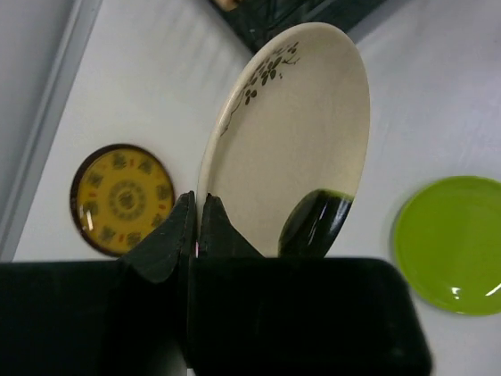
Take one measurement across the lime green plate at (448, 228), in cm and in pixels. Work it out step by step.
True size ≈ 14.5 cm
Opposite edges: (447, 178), (447, 310)
Size in the image = 310 − 178 = 132 px
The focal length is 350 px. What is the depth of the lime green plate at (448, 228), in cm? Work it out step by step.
Depth = focal length × true size / size in the image = 350 × 14.5 / 132 = 38.4 cm
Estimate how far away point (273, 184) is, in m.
0.186
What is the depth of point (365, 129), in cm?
21.4
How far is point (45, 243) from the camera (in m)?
0.495
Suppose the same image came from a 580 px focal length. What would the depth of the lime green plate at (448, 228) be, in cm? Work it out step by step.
Depth = focal length × true size / size in the image = 580 × 14.5 / 132 = 63.7 cm
